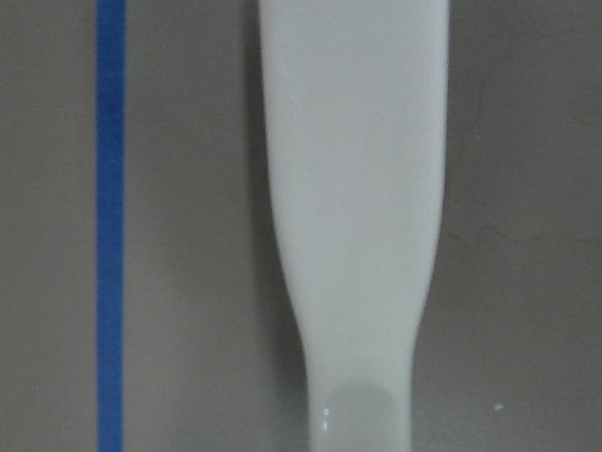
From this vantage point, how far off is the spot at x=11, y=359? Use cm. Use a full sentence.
Seen from the camera, the spot at x=11, y=359 lies at a depth of 21.8 centimetres.
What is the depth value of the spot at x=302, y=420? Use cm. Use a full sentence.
In camera coordinates, the spot at x=302, y=420 has a depth of 21.8 centimetres.
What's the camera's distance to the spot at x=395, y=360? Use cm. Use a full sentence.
The range from the camera to the spot at x=395, y=360 is 14.3 centimetres.
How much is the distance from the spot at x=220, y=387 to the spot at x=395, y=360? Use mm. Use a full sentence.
Between the spot at x=220, y=387 and the spot at x=395, y=360, the distance is 95 millimetres.
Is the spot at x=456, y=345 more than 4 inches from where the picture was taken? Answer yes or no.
yes
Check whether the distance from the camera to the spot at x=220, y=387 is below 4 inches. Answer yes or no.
no
